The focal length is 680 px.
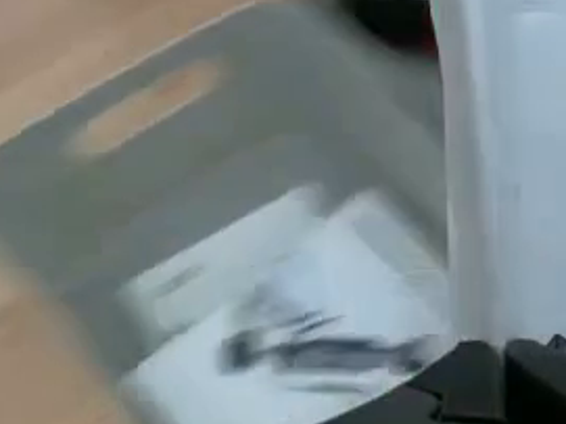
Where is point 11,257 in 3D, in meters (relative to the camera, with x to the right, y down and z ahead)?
(-0.112, 0.020, 0.315)

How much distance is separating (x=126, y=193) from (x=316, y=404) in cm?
12.7

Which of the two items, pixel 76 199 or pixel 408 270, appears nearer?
pixel 408 270

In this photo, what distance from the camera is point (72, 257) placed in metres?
0.311

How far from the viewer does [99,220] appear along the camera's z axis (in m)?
0.316

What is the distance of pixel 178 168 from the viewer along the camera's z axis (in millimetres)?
320

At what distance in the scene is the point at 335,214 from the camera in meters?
0.302

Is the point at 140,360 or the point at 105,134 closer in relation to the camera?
the point at 140,360

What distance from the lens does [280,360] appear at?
0.908 ft

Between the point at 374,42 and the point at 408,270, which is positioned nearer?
the point at 408,270

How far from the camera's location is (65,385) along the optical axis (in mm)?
291

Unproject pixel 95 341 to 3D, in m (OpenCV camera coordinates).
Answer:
(-0.075, 0.054, 0.296)

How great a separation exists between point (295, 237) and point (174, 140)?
7.1cm

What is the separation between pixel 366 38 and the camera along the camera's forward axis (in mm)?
326

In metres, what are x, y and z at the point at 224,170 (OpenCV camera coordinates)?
(-0.025, -0.019, 0.321)

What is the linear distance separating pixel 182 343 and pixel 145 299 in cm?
2.6

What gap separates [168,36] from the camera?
357 mm

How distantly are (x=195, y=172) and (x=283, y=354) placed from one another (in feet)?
0.310

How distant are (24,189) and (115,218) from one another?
0.043m

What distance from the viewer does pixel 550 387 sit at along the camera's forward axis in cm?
7.0

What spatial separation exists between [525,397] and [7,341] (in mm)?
265
